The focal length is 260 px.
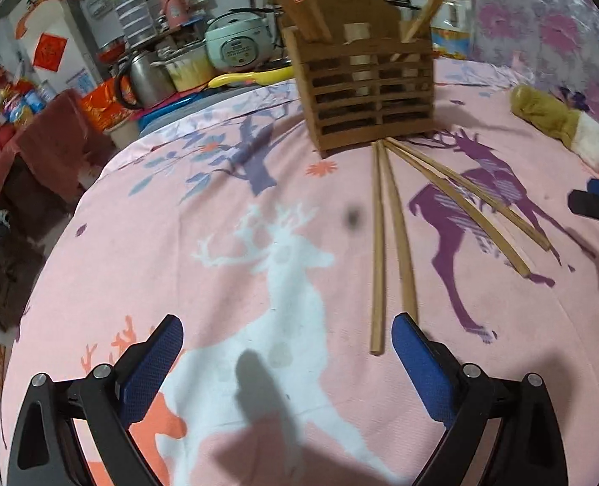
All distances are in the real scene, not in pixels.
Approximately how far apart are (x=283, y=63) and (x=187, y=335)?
2.163 ft

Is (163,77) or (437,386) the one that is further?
(163,77)

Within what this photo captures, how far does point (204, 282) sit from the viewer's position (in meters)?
0.173

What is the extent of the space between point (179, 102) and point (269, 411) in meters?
0.895

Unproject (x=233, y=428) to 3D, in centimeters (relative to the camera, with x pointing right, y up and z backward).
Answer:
(-3.3, -9.6, -10.6)

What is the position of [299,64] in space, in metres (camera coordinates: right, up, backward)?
(0.001, 0.163, -0.197)

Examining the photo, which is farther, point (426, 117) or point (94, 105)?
point (94, 105)

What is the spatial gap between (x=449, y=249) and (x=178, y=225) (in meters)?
0.225

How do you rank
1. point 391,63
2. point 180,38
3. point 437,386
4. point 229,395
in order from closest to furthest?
point 437,386 < point 229,395 < point 391,63 < point 180,38

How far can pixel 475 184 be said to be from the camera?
0.192m

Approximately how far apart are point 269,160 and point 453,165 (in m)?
0.192

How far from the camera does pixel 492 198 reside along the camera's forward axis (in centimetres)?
17.8

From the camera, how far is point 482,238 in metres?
0.156

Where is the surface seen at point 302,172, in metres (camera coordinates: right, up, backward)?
(0.003, 0.067, -0.242)

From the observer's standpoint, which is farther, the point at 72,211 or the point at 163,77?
the point at 72,211

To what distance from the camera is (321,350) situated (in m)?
0.131

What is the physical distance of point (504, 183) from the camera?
0.186 meters

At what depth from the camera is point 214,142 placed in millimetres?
336

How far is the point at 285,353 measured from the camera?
0.132 m

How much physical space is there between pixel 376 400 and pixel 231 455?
79mm

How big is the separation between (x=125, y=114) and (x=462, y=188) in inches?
78.67

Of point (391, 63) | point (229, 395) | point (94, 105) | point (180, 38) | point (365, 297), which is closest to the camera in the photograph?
point (229, 395)

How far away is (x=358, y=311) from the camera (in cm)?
14.3
